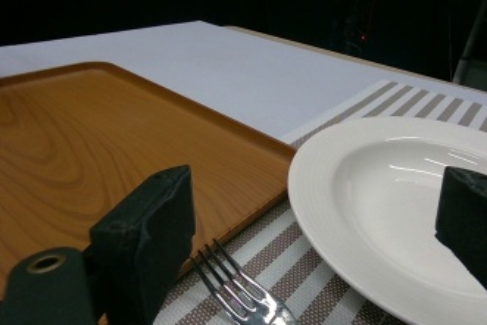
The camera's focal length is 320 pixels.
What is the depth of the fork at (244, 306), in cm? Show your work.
Real size ~ 2.3 cm
Endpoints: (232, 320), (262, 287)
Size in pixels = sqrt((262 - 232)**2 + (320 - 287)**2) = 45 px
Distance from the camera = focal length * real size / size in pixels = 320 * 2.3 / 45 = 16.4 cm
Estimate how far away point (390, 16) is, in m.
1.76
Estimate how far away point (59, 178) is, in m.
0.24
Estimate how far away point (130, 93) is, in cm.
38.3
